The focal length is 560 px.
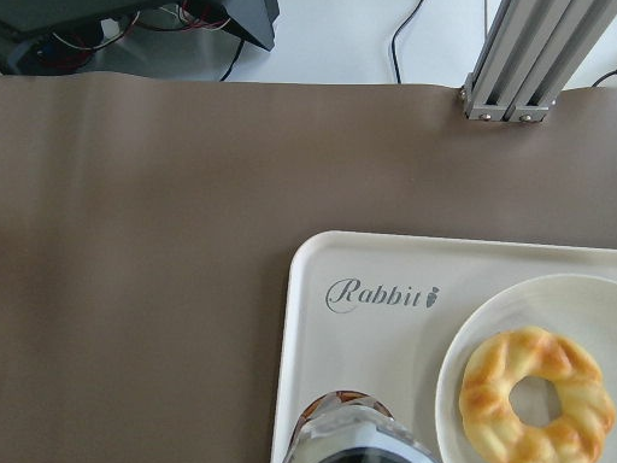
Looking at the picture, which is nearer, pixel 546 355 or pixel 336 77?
pixel 546 355

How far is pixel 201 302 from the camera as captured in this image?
0.449m

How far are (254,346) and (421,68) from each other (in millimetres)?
348

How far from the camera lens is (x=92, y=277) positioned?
18.14 inches

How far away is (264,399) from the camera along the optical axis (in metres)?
0.427

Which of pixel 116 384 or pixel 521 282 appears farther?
pixel 116 384

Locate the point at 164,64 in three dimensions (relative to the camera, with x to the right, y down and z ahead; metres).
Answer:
(-0.160, -0.185, 0.620)

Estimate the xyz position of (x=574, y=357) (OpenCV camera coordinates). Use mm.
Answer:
(186, 88, 387)

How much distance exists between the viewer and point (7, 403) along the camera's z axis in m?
0.441

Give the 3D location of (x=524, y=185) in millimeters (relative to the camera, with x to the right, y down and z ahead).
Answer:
(176, -38, 450)

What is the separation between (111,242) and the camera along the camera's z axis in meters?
0.467

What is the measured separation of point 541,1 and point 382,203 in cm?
18.7

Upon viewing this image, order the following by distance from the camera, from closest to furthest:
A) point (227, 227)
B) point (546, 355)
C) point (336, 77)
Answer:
point (546, 355) < point (227, 227) < point (336, 77)

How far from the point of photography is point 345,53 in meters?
0.605

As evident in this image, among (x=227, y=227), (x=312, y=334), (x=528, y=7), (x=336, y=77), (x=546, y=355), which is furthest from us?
(x=336, y=77)

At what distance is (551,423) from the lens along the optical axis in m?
0.388

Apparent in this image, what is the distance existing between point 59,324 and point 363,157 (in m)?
0.283

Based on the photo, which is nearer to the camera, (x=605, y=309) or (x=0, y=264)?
(x=605, y=309)

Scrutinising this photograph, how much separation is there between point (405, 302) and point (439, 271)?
3.6cm

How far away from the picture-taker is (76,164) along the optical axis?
48.6cm

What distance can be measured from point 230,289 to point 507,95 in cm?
26.6

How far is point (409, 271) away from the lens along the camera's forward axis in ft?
1.444

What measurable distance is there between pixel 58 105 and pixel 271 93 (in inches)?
7.55
